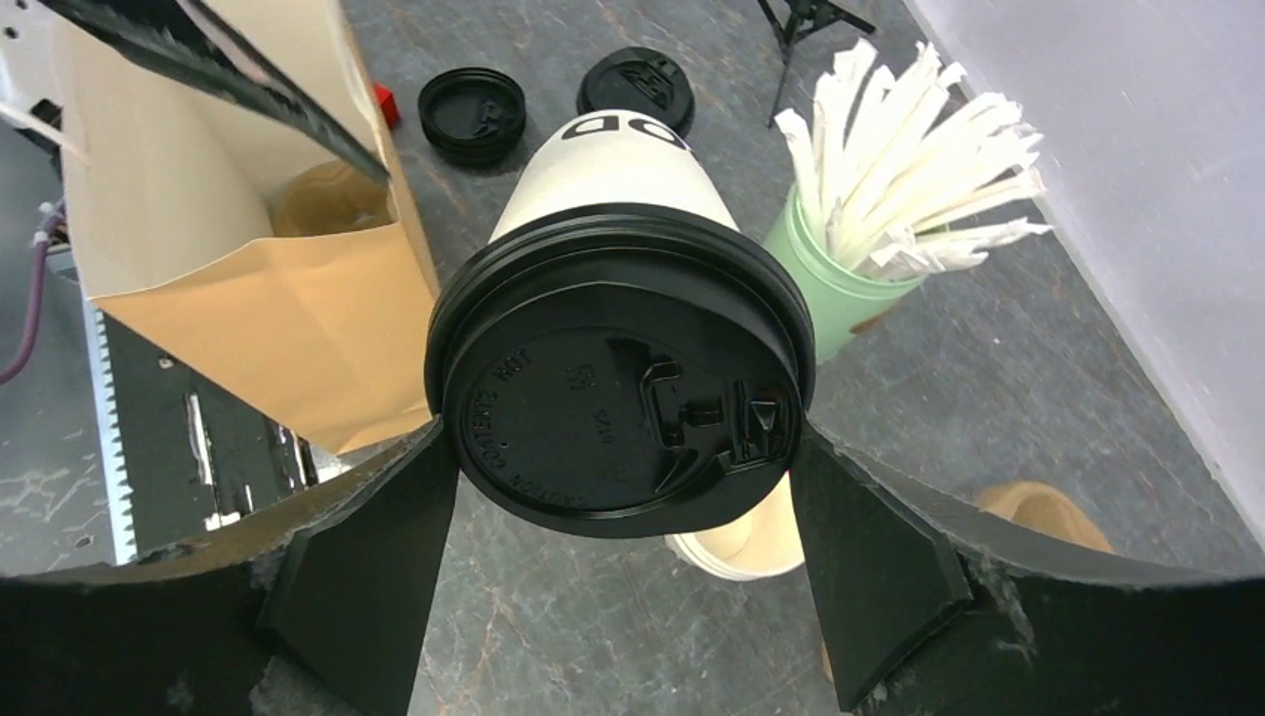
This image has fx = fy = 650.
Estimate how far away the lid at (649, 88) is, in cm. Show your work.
Real size ≈ 8.1 cm
Edges: (587, 74), (693, 99)
Size in pixels = √((693 − 587)² + (99 − 74)²) = 109 px
Depth = focal length × real size ÷ size in pixels = 650 × 8.1 ÷ 109 = 48.3 cm
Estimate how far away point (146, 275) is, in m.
0.272
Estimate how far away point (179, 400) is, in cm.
47.6
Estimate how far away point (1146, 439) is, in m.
0.565
